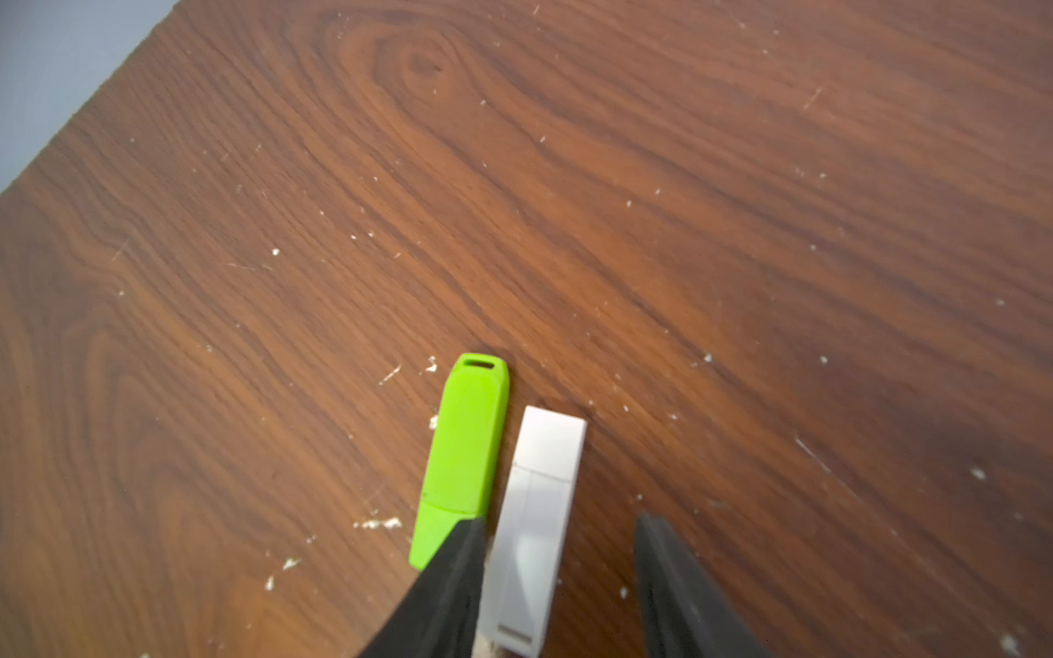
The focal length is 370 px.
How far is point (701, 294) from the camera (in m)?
0.110
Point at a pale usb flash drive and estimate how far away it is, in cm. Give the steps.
Pixel: (539, 494)
Edges: (498, 526), (564, 539)
Apparent size = √((564 - 498)² + (539 - 526)²) = 67 px
Physical size ≈ 1.8 cm
Depth = focal length · physical size / apparent size = 370 · 1.8 / 67 = 9.9 cm
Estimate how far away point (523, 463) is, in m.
0.102
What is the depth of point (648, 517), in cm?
9.0
